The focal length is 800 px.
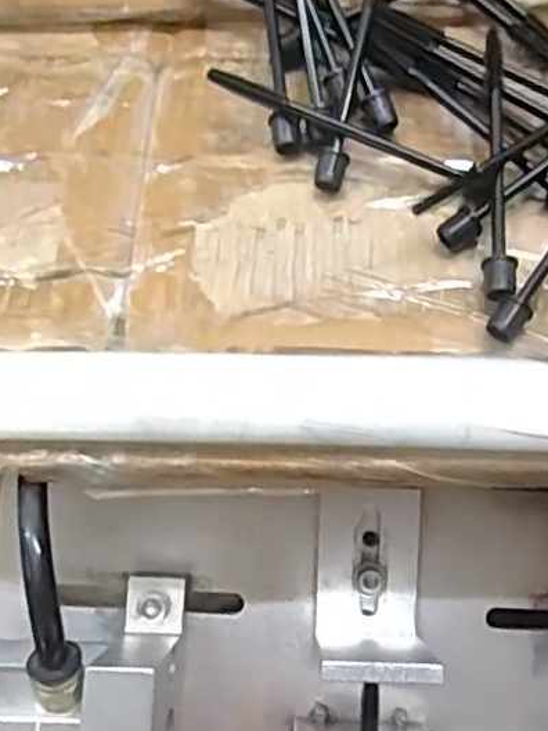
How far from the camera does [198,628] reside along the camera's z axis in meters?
0.296

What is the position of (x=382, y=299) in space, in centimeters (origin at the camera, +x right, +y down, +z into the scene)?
(3.4, -2.1, 24.8)

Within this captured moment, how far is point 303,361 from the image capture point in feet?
0.749

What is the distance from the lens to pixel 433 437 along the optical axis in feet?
0.716

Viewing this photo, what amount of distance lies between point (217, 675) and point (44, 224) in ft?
0.560

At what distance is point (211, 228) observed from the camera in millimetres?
264

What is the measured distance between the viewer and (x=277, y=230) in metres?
0.264

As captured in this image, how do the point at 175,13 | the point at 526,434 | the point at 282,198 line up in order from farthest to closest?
the point at 175,13 → the point at 282,198 → the point at 526,434

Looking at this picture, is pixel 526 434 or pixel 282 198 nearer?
pixel 526 434

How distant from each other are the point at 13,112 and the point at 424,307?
15.8 centimetres

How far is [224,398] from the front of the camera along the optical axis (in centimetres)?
22.4

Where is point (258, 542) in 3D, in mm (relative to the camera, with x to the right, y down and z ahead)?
(-6, 67, 300)

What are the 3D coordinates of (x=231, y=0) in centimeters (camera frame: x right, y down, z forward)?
(-1.5, -13.2, 29.8)

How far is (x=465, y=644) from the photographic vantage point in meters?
0.290

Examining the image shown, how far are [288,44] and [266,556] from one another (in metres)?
0.183

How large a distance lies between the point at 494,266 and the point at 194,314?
0.303 feet

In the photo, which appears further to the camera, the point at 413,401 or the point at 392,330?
the point at 392,330

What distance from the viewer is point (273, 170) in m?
0.272

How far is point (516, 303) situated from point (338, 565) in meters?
0.120

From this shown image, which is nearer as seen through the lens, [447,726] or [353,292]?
[353,292]

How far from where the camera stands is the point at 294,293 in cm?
25.2

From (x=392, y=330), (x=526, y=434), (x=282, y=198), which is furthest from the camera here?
(x=282, y=198)
